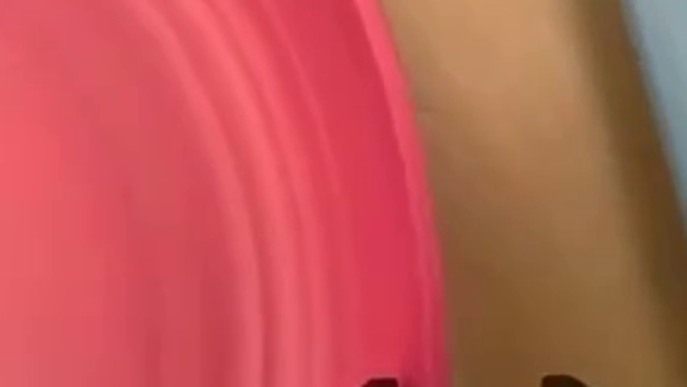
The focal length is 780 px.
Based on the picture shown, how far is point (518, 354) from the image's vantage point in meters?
0.129

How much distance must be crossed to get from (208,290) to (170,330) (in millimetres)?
10

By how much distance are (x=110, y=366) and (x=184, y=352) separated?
0.047ft

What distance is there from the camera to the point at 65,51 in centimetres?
14.0

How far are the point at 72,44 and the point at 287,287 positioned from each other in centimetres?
5.6

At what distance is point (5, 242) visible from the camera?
14.2 centimetres

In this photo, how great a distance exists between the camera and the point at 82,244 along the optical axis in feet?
0.456

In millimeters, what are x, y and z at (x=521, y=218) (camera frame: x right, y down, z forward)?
(31, 4, 130)

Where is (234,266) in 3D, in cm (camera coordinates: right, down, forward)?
(-1.8, 1.3, 13.2)

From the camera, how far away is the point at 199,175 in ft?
0.439

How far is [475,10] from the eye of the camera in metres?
0.133

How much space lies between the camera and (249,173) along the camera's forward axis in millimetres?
131

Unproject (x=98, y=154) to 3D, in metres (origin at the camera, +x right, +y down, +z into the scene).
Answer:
(-0.042, -0.006, 0.139)

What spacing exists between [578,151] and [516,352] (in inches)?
1.40

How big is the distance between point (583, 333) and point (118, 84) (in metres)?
0.090

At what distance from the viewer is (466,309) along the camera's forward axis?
131 millimetres

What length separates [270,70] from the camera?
0.417 ft

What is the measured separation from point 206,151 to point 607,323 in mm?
74
